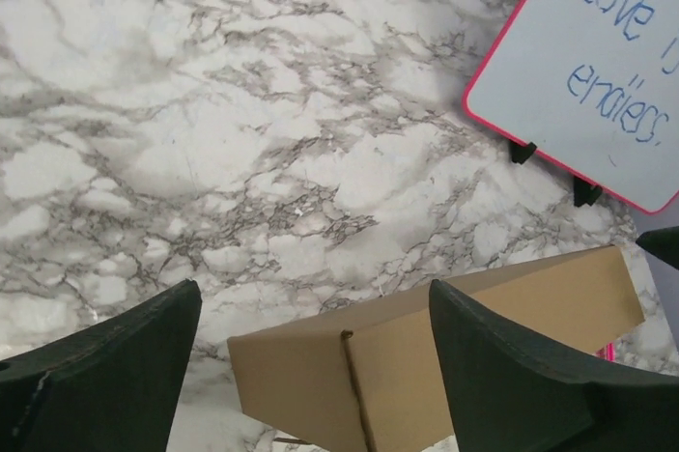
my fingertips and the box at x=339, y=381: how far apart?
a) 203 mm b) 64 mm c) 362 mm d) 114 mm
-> b
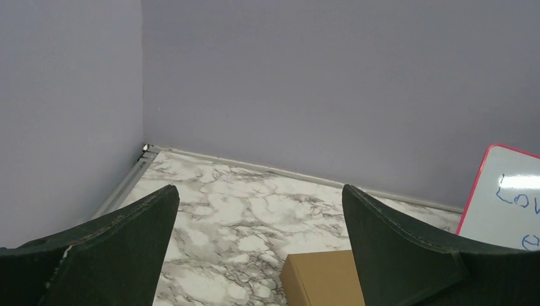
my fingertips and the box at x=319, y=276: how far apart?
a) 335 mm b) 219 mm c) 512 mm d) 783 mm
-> a
